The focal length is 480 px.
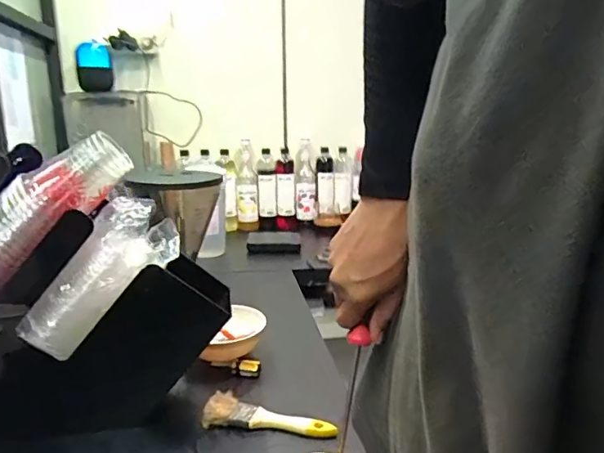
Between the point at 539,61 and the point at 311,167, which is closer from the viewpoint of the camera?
the point at 539,61

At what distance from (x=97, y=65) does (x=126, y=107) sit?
0.14 m

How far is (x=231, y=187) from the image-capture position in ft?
5.57

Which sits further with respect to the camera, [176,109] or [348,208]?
[348,208]

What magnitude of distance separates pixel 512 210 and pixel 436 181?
0.155 ft

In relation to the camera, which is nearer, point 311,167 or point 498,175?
point 498,175

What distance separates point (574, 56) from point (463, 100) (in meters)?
0.05

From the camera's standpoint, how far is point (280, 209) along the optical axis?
175.4 centimetres

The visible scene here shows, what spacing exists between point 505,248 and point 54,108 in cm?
133.6

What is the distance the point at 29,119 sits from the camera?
123.1cm

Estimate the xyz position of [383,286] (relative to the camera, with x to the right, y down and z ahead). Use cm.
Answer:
(7.5, 5.5, 43.1)

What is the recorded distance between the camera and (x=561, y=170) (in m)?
0.18

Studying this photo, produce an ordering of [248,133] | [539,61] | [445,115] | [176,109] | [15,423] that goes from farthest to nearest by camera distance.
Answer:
[248,133] → [176,109] → [15,423] → [445,115] → [539,61]

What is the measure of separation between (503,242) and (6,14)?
1.29m

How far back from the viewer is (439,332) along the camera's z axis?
0.910 ft

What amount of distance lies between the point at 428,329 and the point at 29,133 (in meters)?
1.26

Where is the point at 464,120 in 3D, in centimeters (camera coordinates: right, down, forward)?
(7.4, -4.8, 21.5)

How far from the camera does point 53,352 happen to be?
0.58 metres

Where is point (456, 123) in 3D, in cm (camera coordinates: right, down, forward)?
(7.2, -4.8, 22.0)

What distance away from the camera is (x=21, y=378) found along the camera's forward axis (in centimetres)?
78.0

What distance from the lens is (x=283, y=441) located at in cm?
59.0

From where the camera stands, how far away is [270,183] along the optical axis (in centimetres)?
171.2

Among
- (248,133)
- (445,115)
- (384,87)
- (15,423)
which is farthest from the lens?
(248,133)
